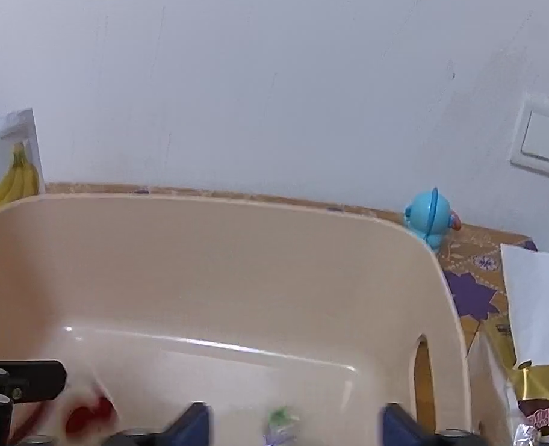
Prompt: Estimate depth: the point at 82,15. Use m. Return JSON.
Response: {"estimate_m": 0.496}

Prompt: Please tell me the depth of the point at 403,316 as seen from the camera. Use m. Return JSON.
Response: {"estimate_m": 0.255}

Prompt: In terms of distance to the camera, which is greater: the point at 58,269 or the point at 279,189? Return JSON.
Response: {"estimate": "point at 279,189"}

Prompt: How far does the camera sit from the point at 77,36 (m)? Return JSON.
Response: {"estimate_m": 0.511}

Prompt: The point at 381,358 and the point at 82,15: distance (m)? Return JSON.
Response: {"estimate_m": 0.527}

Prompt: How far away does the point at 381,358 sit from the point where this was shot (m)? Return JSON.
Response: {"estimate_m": 0.280}

